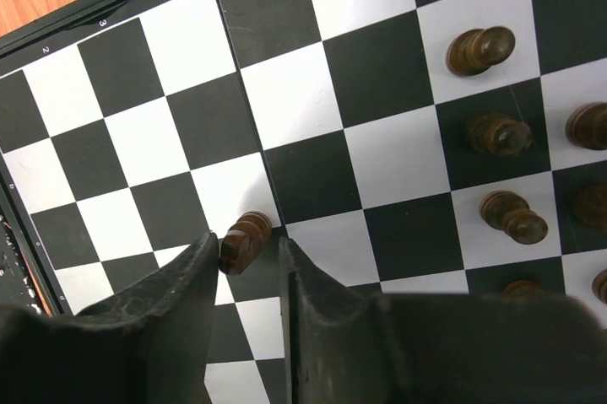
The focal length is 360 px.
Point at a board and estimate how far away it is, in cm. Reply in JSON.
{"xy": [159, 142], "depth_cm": 17.1}
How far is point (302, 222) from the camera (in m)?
0.165
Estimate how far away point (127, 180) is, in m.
0.181
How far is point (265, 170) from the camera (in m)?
0.163
